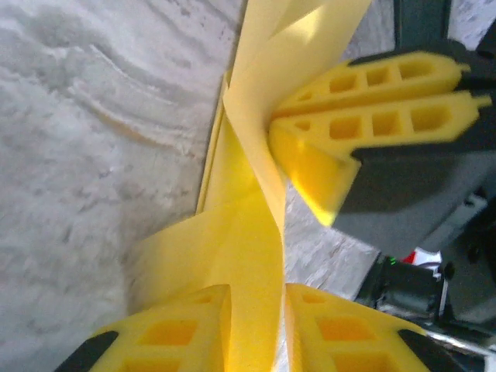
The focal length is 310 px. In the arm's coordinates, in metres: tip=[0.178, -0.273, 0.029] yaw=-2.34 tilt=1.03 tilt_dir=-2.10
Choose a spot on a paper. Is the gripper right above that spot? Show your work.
Paper: at (240, 232)
Where the gripper would land: (218, 286)
Error right in the picture ≈ 0.012 m
Error up in the picture ≈ 0.015 m
Picture right, in the arm's axes = (cos(yaw), sin(yaw)) = (cos(-2.34), sin(-2.34)) = (-0.696, -0.718)
Picture up, in the arm's axes = (-sin(yaw), cos(yaw)) = (0.718, -0.696)
Move = error right × picture right + error up × picture up = 0.012 × (-0.696, -0.718) + 0.015 × (0.718, -0.696) = (0.002, -0.019) m
New position = tip + move = (0.178, -0.273) + (0.002, -0.019) = (0.180, -0.292) m
Distance to move = √(0.002² + (-0.019)²) = 0.019 m
Lined up (within 0.02 m)? 0.019 < 0.02, so yes
